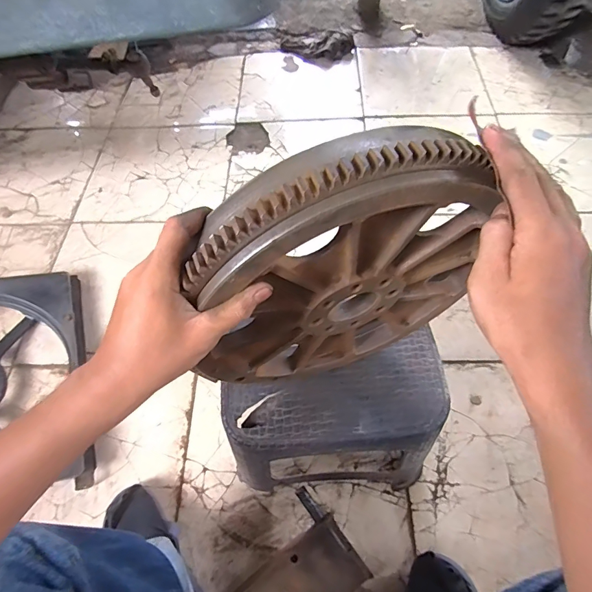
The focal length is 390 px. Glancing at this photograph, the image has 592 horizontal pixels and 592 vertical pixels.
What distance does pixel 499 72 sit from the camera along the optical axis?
1304mm

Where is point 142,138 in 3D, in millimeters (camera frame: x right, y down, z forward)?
(-485, -497, 1248)

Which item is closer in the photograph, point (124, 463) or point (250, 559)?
point (250, 559)

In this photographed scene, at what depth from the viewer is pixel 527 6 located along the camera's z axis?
1.181m

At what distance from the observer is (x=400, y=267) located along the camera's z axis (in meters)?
0.343

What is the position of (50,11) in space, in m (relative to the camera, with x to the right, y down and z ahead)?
(-0.330, -0.382, 0.530)

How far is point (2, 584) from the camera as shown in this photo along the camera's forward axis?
0.886ft

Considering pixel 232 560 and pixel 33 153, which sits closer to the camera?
pixel 232 560

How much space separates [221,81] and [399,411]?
1.340 metres

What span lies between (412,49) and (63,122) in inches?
48.70

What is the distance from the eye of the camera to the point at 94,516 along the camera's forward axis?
69.1 cm

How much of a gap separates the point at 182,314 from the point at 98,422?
85 millimetres

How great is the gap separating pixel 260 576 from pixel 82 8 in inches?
34.14

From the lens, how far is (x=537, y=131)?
1159mm

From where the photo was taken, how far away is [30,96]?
4.497 ft

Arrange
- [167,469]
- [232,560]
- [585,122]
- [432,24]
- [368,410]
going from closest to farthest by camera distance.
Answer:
[368,410]
[232,560]
[167,469]
[585,122]
[432,24]

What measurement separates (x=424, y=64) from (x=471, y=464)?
4.174 feet

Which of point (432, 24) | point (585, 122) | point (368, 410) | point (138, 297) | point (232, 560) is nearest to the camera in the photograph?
point (138, 297)

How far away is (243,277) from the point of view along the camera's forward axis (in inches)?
10.04

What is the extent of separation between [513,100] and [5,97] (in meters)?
1.710

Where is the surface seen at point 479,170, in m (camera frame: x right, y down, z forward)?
(0.121, -0.082, 0.259)

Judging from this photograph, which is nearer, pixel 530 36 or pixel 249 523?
pixel 249 523

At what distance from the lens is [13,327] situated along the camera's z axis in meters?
0.902
